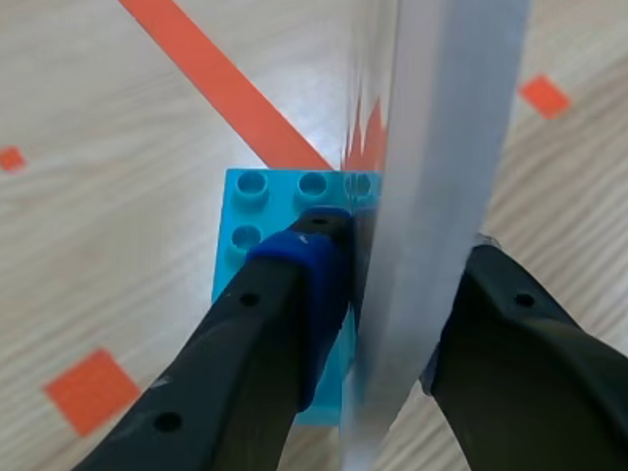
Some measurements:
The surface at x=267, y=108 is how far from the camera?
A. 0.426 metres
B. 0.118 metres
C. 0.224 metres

C

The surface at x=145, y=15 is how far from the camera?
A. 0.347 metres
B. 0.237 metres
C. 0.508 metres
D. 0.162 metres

B

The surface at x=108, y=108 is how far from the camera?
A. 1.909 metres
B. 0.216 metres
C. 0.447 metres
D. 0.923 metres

B

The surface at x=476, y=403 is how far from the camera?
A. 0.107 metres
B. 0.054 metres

A

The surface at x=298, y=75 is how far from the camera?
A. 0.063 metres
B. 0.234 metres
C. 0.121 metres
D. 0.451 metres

B

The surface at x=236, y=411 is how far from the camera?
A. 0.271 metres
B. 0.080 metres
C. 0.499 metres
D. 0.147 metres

B

